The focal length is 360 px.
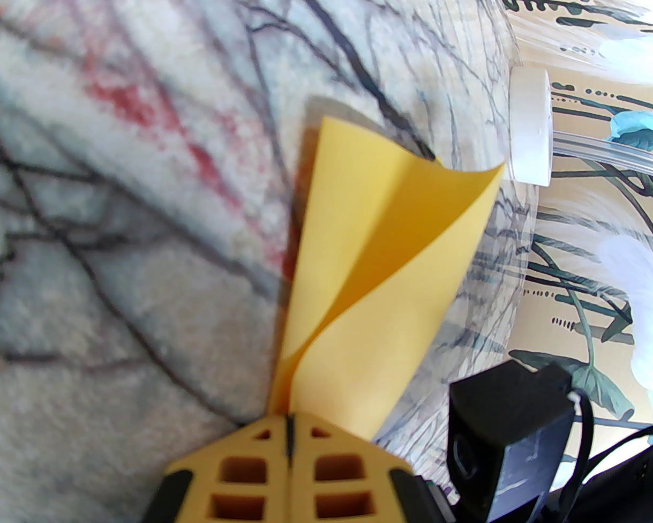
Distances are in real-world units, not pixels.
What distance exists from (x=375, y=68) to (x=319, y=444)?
0.328 ft

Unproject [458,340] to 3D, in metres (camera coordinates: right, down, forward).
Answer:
(0.094, 0.055, 0.235)

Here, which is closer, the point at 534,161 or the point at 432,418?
the point at 432,418

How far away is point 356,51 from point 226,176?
2.12 inches

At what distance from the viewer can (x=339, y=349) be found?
96mm

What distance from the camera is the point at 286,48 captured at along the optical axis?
6.6 cm

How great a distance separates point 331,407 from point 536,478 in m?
0.077

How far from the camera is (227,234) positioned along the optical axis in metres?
0.067

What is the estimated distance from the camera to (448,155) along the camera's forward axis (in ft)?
0.483

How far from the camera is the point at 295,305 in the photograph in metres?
0.085

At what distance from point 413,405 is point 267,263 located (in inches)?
6.07

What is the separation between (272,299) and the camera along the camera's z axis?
0.080 m

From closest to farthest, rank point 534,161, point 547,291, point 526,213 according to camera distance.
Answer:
point 534,161 < point 526,213 < point 547,291

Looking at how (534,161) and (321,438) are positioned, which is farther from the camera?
(534,161)

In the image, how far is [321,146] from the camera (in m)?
0.080

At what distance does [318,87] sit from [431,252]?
0.055 m

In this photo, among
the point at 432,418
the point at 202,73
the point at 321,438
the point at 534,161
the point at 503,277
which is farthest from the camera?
the point at 503,277

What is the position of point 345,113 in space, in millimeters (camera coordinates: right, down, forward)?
(6, -38, 86)

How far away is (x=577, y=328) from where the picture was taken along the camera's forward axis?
560 mm

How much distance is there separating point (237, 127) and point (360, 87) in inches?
1.70

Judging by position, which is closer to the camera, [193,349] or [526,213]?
[193,349]

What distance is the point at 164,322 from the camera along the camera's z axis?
59mm

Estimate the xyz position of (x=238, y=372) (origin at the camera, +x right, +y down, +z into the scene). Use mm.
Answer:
(-20, 25, 77)
